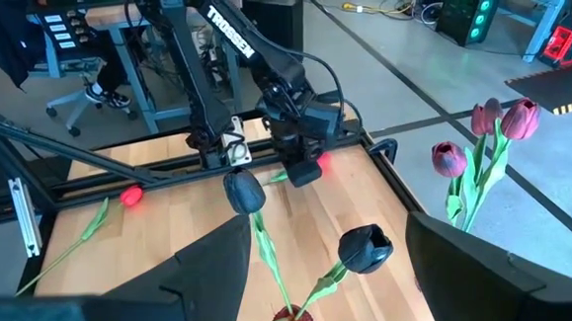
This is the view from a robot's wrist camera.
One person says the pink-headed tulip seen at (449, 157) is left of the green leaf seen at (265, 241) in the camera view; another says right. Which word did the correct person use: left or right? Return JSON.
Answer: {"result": "right"}
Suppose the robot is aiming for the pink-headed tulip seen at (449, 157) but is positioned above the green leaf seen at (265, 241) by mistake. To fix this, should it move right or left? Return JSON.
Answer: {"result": "right"}
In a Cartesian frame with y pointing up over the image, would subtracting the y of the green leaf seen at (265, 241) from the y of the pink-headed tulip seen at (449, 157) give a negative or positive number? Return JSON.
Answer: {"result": "positive"}
